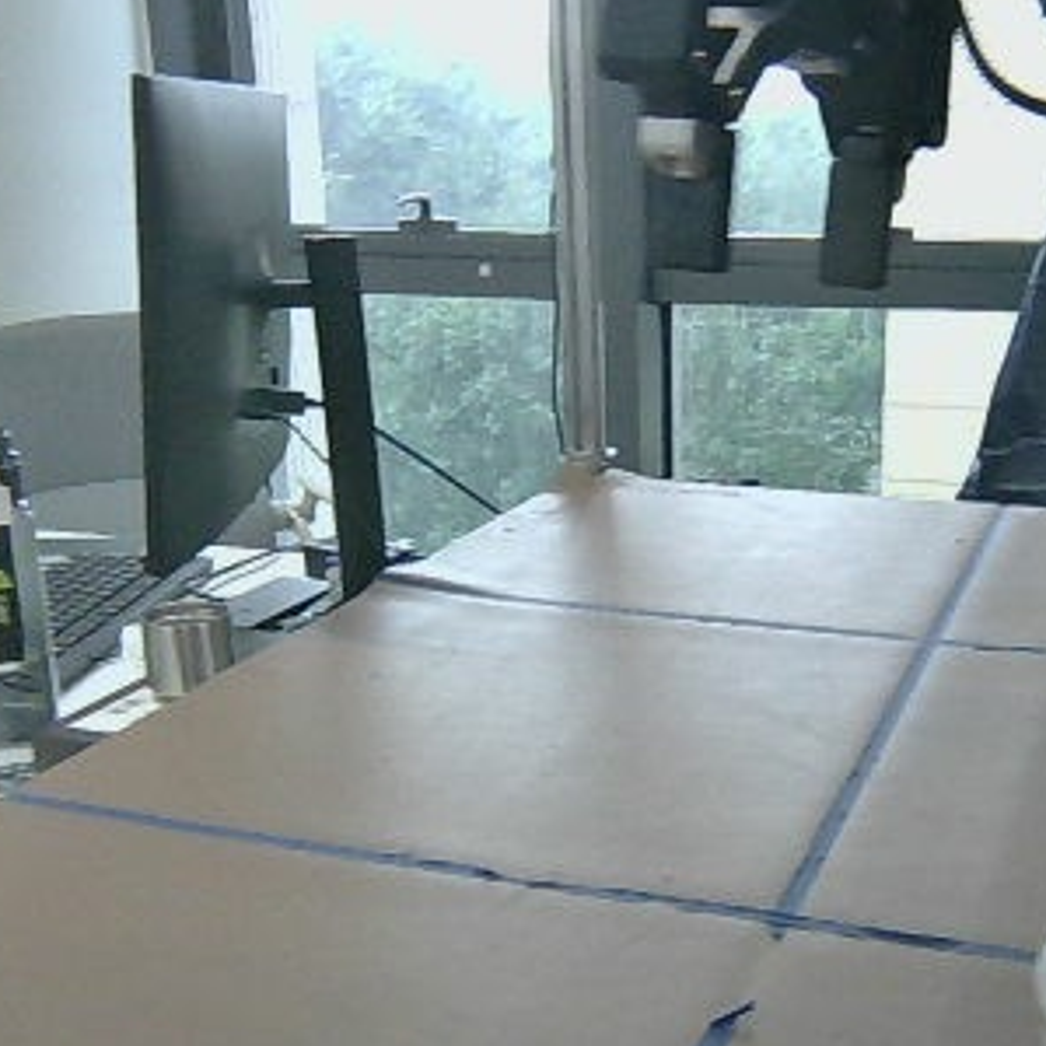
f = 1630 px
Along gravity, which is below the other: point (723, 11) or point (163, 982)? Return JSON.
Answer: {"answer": "point (163, 982)"}
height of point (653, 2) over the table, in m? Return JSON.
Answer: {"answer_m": 0.356}
